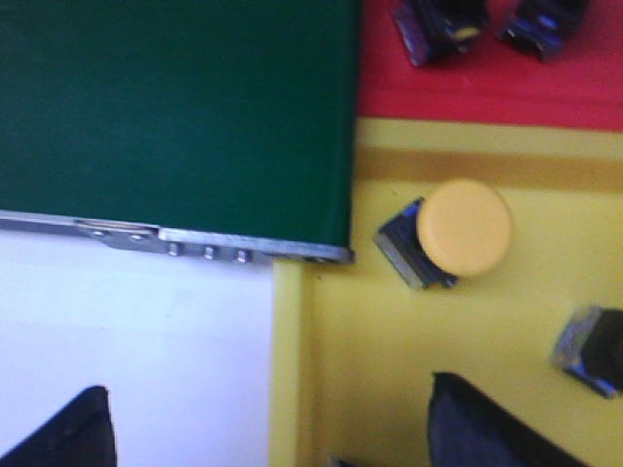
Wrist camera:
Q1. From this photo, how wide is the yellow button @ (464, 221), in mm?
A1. Probably around 37 millimetres.

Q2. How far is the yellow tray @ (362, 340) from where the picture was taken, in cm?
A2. Looks like 29.9 centimetres.

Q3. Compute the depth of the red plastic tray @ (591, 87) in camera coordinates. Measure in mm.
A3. Close to 315 millimetres.

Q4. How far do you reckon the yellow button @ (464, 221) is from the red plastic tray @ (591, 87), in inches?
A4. Somewhere around 6.1 inches.

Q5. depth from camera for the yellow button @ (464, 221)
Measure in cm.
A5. That's 22.7 centimetres.

